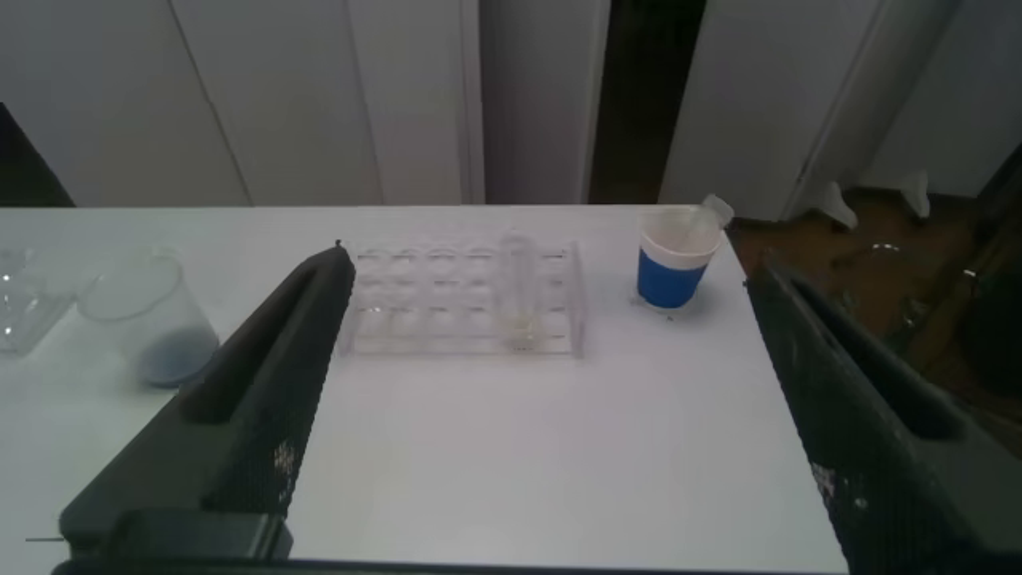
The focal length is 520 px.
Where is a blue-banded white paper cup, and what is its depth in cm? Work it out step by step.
Position in the image: (676, 257)
Opposite edges: (677, 307), (683, 206)
Size in the image = √((683 − 677)² + (307 − 206)²) = 101 px
Actual size ≈ 10.2 cm
Distance = focal length × actual size / size in the image = 520 × 10.2 / 101 = 52.5 cm
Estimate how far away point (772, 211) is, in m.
1.661
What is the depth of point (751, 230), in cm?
171.6
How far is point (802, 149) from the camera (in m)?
1.509
